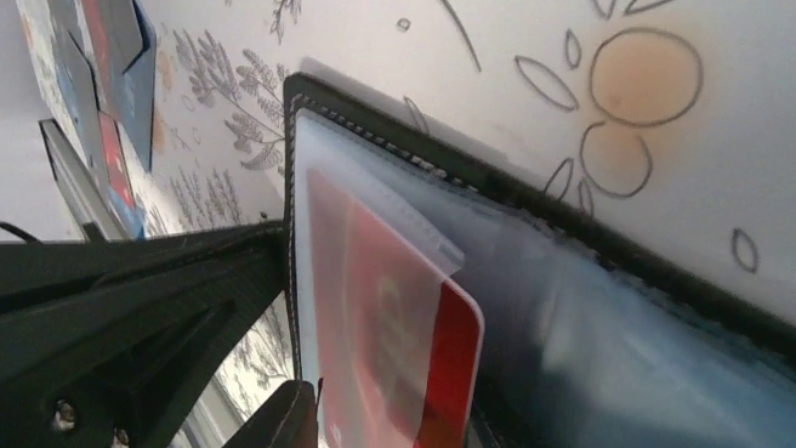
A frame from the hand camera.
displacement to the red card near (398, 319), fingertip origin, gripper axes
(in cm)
0.1 cm right, 1.7 cm up and 0.2 cm forward

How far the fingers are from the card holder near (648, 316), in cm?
5.0 cm

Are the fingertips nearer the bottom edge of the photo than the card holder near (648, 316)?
yes

